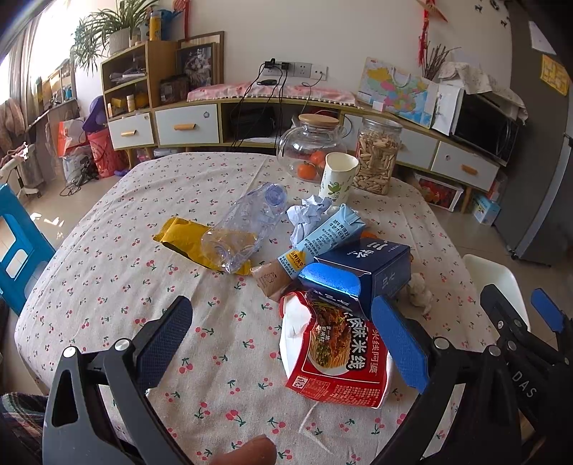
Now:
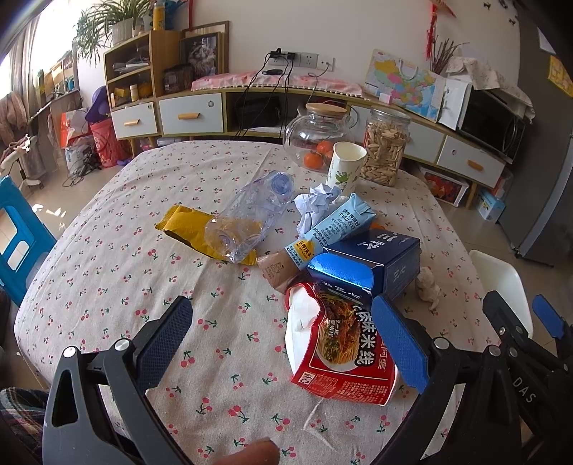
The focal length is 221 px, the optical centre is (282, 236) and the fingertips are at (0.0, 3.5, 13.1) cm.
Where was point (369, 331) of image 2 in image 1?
[360, 337]
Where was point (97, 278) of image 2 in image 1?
[97, 288]
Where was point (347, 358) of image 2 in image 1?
[339, 363]
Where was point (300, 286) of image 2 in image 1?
[292, 295]
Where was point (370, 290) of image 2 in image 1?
[357, 298]
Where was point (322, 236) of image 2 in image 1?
[313, 246]
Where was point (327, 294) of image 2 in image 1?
[318, 302]
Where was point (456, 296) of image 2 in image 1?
[449, 301]
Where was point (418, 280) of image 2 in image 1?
[409, 286]
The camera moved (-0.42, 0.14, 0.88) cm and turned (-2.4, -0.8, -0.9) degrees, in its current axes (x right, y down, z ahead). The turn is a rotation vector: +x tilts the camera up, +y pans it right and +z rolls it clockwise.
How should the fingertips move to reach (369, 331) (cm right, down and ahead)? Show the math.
Same point in image 1: (360, 337)
Lens distortion: too large to triangulate
Depth by eye: about 15.2 cm
Right of the camera: about 6.8 cm
Down from the camera: about 7.4 cm
From the fingertips = (right, down, depth) - fingertips = (6.8, 7.4, 15.2) - (0.0, 3.5, 13.1) = (6.8, 3.9, 2.1) cm
Would closing now pinch that exact spot? no
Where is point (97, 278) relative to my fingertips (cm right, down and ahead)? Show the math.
Same point in image 1: (97, 288)
Lens distortion: too large to triangulate
Depth by eye: about 21.7 cm
Right of the camera: about -25.0 cm
Down from the camera: about 5.6 cm
From the fingertips = (right, down, depth) - fingertips = (-25.0, 5.6, 21.7) - (0.0, 3.5, 13.1) = (-25.0, 2.1, 8.6) cm
Would closing now pinch that exact spot? no
